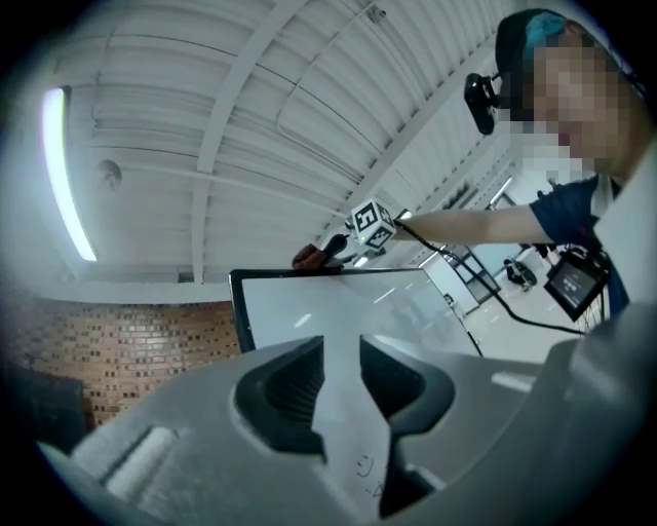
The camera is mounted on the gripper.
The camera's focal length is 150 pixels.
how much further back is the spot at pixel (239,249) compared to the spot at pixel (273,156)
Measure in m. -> 0.56
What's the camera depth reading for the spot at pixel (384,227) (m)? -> 0.27
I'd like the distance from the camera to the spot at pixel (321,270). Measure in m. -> 0.39
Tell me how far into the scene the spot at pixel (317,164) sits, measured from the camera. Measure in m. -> 1.27
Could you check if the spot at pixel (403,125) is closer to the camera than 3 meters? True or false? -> True
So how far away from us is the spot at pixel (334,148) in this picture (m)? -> 1.21
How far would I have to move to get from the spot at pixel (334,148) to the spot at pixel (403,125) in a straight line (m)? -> 0.82
